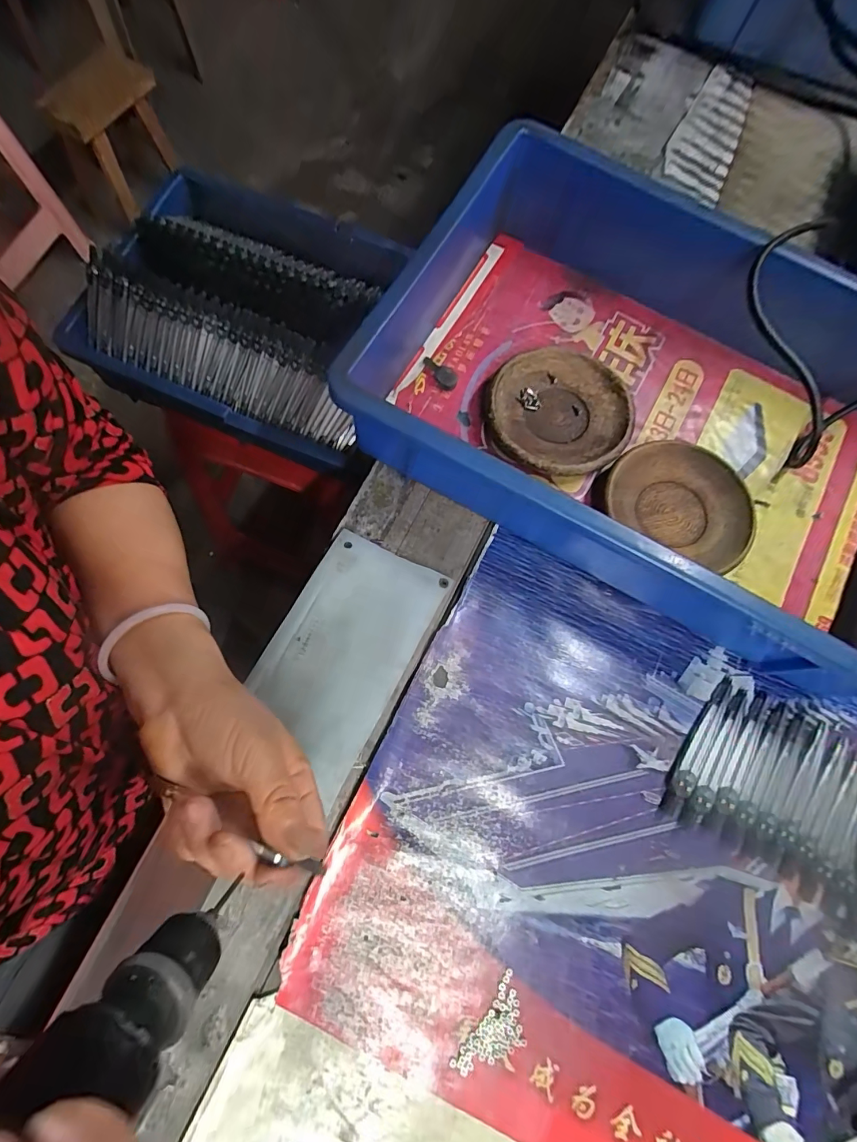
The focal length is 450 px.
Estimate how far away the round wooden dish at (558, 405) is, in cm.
36.7
